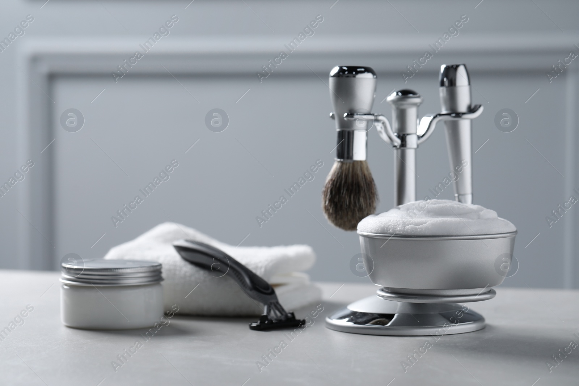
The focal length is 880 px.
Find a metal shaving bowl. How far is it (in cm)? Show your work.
Location: (436, 266)
Edges: (364, 266), (509, 266)
Apparent size = 509 - 364 = 145 px
Physical size ~ 8.8 cm
Distance = focal length * physical size / apparent size = 880 * 8.8 / 145 = 53.4 cm
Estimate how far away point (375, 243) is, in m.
0.54
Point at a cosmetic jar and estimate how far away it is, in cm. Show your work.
Location: (111, 294)
Edges: (60, 295), (162, 294)
Apparent size = sqrt((162 - 60)**2 + (295 - 294)**2) = 102 px
Physical size ~ 6.7 cm
Distance = focal length * physical size / apparent size = 880 * 6.7 / 102 = 57.8 cm
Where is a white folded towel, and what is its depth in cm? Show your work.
Location: (224, 286)
Edges: (105, 257), (320, 290)
Apparent size = sqrt((320 - 105)**2 + (290 - 257)**2) = 218 px
Physical size ~ 16.0 cm
Distance = focal length * physical size / apparent size = 880 * 16.0 / 218 = 64.6 cm
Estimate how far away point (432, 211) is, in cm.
54.7
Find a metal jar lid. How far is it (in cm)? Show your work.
Location: (110, 272)
Edges: (61, 272), (160, 272)
Apparent size = 160 - 61 = 99 px
Physical size ~ 6.5 cm
Distance = focal length * physical size / apparent size = 880 * 6.5 / 99 = 57.8 cm
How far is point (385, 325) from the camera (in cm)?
56.6
